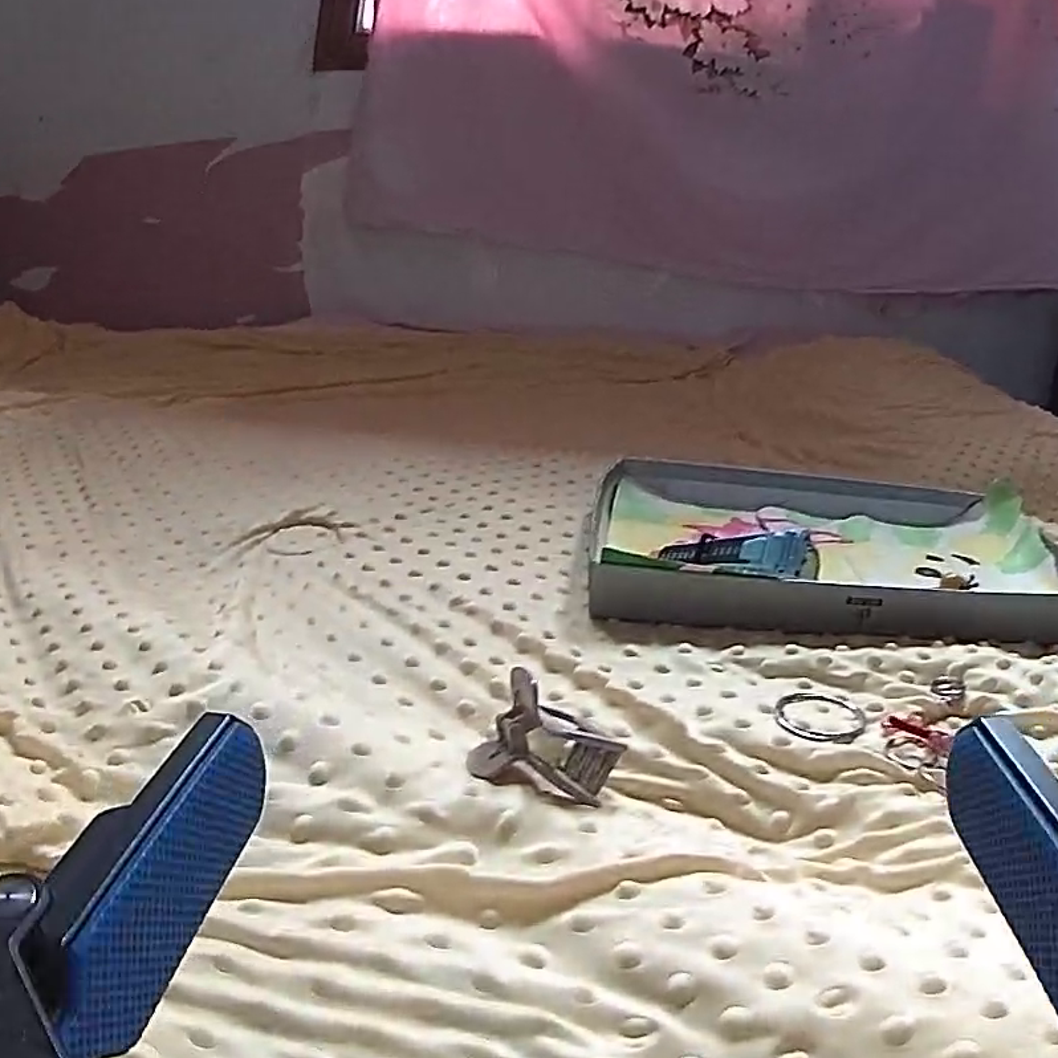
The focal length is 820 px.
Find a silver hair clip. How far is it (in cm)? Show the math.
Location: (548, 748)
Edges: (494, 720), (609, 779)
Size in the image = sqrt((609 - 494)^2 + (779 - 720)^2) = 129 px
Actual size: about 5.3 cm
Distance = focal length * actual size / size in the image = 820 * 5.3 / 129 = 33.7 cm
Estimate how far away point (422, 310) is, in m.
1.380
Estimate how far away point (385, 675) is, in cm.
39.1
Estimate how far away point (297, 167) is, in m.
1.292
